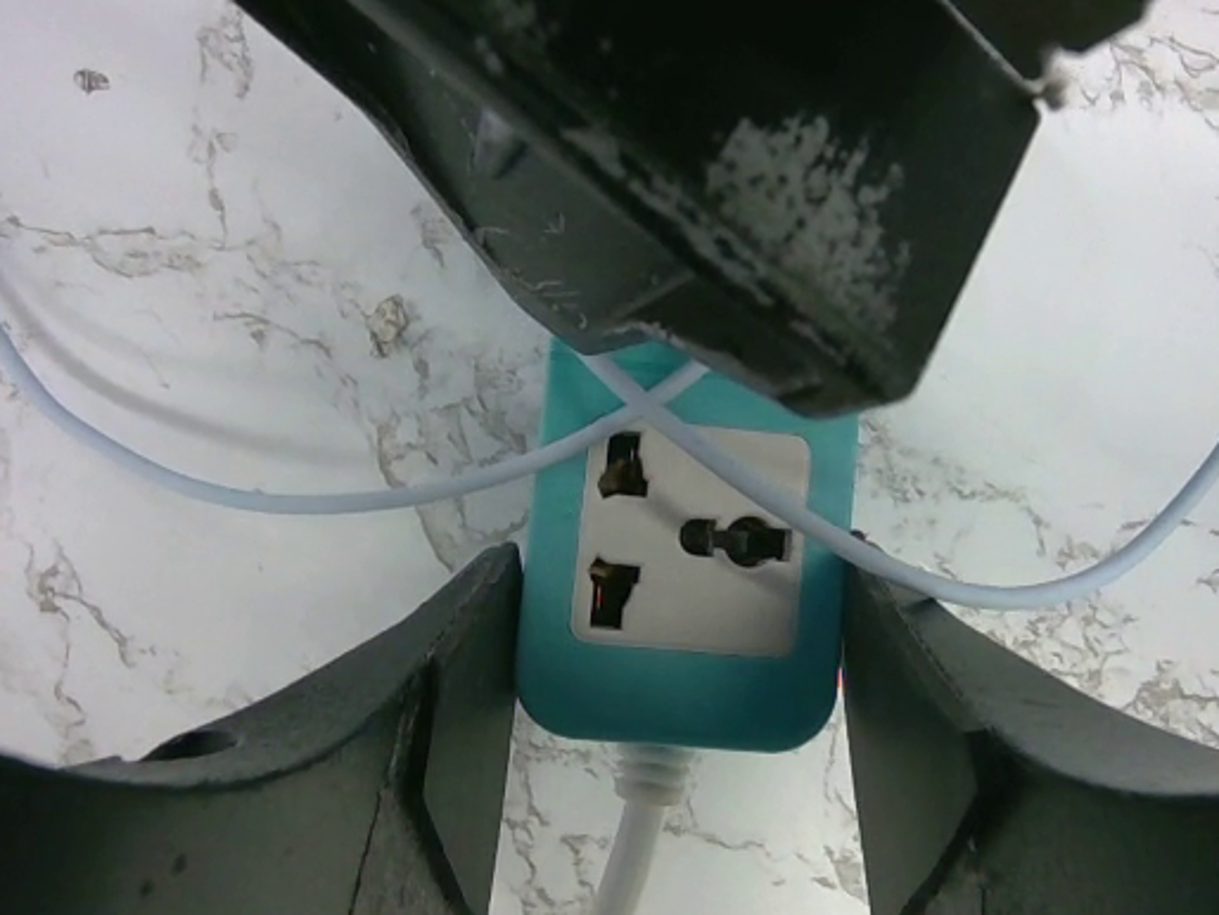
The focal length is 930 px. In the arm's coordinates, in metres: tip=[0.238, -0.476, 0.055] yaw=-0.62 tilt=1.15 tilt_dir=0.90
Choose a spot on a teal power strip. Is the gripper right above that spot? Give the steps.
Teal power strip: pixel (677, 610)
Going straight down, the gripper lands at: (684, 570)
Error right in the image ≈ -0.002 m
Error up in the image ≈ -0.008 m
Image right, in the arm's axes = (cos(yaw), sin(yaw)) = (cos(-0.62), sin(-0.62)) = (0.814, -0.581)
Image up, in the arm's axes = (-sin(yaw), cos(yaw)) = (0.581, 0.814)
Move = error right × image right + error up × image up = -0.002 × (0.814, -0.581) + (-0.008) × (0.581, 0.814) = (-0.006, -0.005) m
New position = tip + move = (0.238, -0.476) + (-0.006, -0.005) = (0.232, -0.481) m
Length of the move = √((-0.006)² + (-0.005)²) = 0.008 m
Lined up (within 0.02 m)? 0.008 < 0.02, so yes
